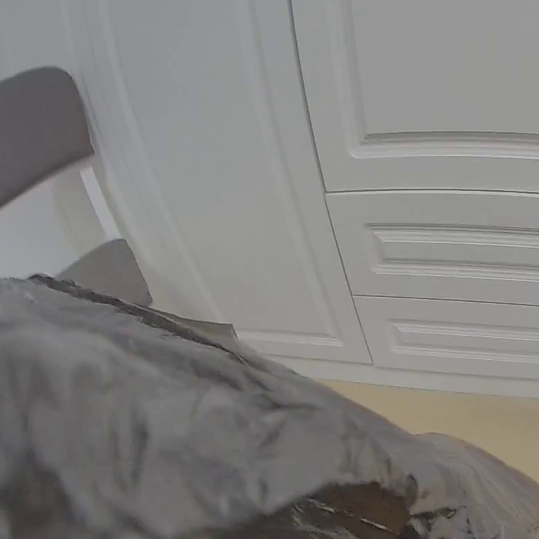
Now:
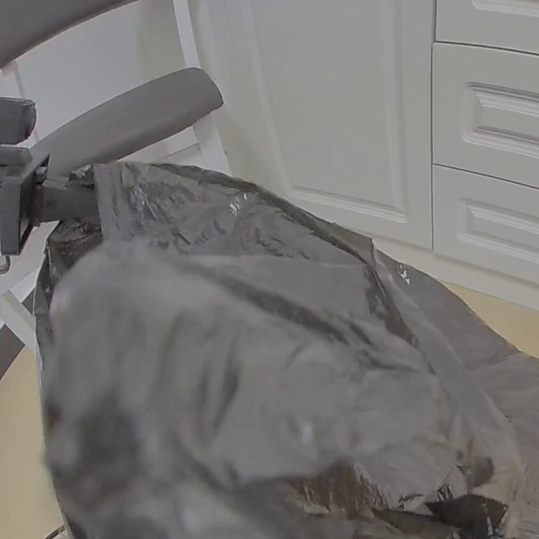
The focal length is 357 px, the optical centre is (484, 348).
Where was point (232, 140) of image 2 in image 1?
[165, 293]
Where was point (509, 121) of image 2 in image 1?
[409, 250]
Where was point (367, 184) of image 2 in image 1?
[298, 319]
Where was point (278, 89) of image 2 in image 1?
[197, 248]
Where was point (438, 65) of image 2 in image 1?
[334, 213]
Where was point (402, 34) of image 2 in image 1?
[296, 190]
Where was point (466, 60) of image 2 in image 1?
[357, 205]
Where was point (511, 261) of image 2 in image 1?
[444, 361]
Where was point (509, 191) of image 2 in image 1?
[425, 306]
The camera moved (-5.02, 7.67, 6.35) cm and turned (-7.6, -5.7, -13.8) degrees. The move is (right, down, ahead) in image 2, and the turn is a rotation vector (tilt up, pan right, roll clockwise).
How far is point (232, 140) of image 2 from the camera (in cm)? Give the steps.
Match in image 1: (165, 293)
Lens distortion: too large to triangulate
Depth ≈ 59.3 cm
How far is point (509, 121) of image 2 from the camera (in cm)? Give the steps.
Match in image 1: (409, 250)
Lens distortion: too large to triangulate
Depth ≈ 43.1 cm
